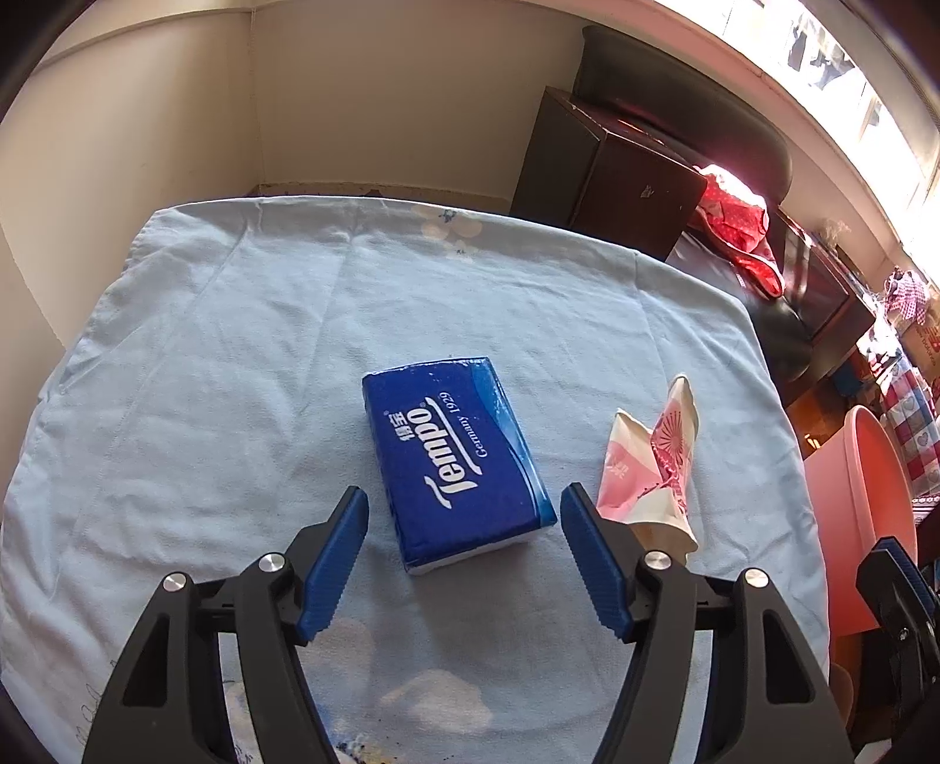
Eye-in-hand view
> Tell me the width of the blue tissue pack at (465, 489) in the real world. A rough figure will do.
Approximately 0.05 m
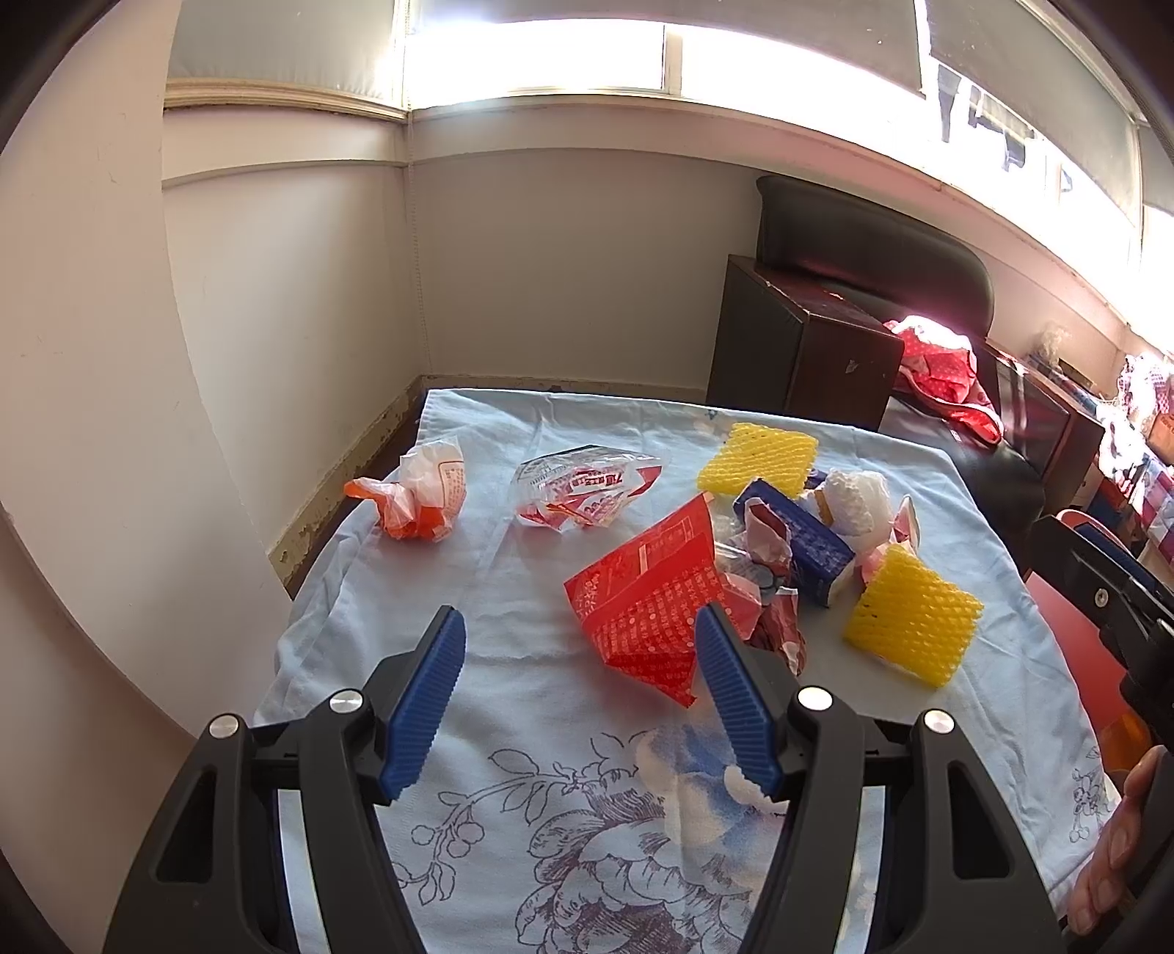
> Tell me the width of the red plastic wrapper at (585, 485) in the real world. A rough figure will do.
Approximately 0.05 m
